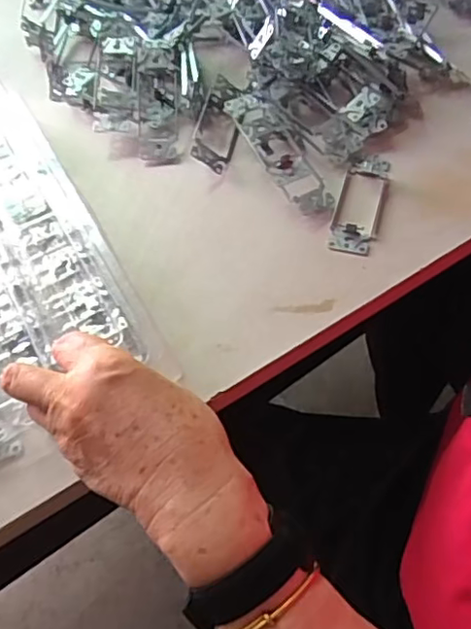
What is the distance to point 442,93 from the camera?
0.553m

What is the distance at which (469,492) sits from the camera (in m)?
0.404

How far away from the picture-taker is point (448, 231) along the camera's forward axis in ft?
1.556

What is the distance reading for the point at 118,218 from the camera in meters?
0.521

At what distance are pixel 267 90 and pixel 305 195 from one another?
118 millimetres

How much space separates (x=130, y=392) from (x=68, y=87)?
395mm

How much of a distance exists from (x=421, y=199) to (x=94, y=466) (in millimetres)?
348

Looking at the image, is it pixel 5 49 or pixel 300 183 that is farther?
pixel 5 49

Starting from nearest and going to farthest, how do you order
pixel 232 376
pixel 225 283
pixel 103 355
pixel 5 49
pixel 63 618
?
pixel 103 355
pixel 232 376
pixel 225 283
pixel 5 49
pixel 63 618

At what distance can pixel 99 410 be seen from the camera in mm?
309

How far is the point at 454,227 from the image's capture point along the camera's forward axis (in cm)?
47.5

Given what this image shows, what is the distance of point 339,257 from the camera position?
475 mm

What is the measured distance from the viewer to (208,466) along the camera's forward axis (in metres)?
0.300

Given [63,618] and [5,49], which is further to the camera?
[63,618]

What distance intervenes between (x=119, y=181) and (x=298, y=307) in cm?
21.3

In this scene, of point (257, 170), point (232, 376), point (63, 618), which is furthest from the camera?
point (63, 618)

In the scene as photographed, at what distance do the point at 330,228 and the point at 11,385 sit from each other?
276 mm

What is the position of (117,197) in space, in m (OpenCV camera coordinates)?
(-0.103, -0.103, 0.536)

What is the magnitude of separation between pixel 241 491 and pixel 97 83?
17.22 inches

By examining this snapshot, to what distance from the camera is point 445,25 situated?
1.930 ft

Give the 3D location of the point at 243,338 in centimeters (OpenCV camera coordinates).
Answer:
(0.7, 1.9, 45.0)

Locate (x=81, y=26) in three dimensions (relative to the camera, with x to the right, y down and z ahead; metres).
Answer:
(-0.156, -0.294, 0.631)
